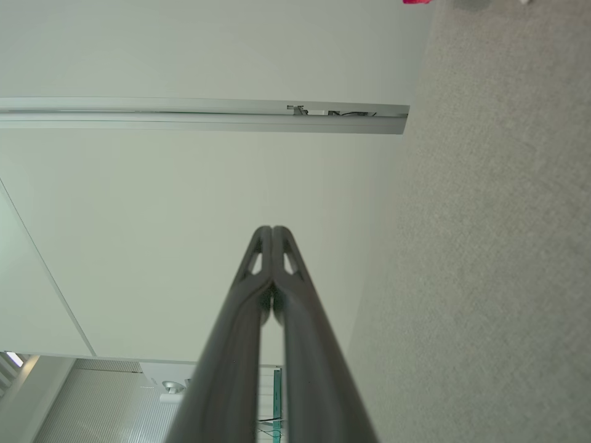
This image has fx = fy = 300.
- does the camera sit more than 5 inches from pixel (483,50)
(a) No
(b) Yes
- b
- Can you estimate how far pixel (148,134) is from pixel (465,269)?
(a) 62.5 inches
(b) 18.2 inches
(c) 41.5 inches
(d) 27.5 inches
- d
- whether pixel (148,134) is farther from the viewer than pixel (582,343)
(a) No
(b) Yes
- b
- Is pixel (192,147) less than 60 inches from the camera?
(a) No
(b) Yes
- b
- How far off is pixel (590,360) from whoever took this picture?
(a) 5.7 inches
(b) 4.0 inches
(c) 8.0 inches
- a
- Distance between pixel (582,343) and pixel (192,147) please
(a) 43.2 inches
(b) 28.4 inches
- b
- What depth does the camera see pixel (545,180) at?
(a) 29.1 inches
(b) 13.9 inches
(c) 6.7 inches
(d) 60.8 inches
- c
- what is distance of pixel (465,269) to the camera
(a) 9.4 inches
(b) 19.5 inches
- a
